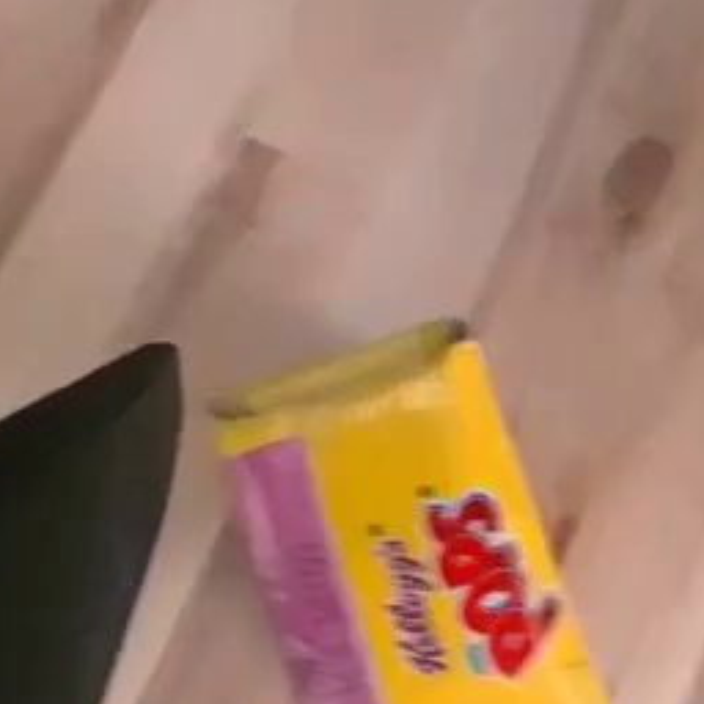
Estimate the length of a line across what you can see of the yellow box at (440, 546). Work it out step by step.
Actual span ≈ 3.9 cm
Edges: (269, 608), (533, 514)
Apparent span = √((533 - 269)² + (608 - 514)²) = 280 px
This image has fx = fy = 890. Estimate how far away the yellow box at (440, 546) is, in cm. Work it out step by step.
Distance = focal length × actual span / apparent span = 890 × 3.9 / 280 = 12.4 cm
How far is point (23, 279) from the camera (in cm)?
25.3
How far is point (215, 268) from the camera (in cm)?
25.6
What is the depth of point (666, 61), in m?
0.278
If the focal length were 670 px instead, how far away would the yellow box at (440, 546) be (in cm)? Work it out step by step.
Distance = focal length × actual span / apparent span = 670 × 3.9 / 280 = 9.3 cm
